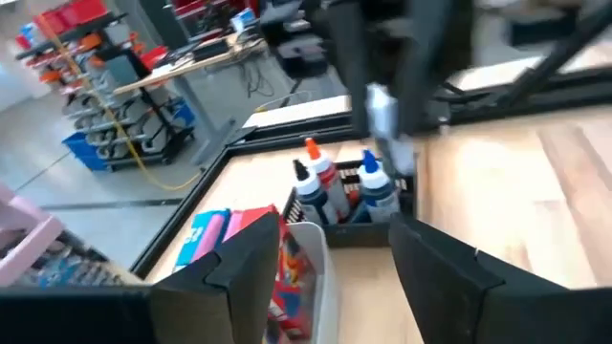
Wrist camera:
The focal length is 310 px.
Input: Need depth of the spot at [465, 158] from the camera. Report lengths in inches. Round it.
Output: 16 in
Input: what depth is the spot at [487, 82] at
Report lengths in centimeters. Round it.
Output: 53 cm
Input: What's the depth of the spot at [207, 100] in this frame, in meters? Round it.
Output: 3.78 m
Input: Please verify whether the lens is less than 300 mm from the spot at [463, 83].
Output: No
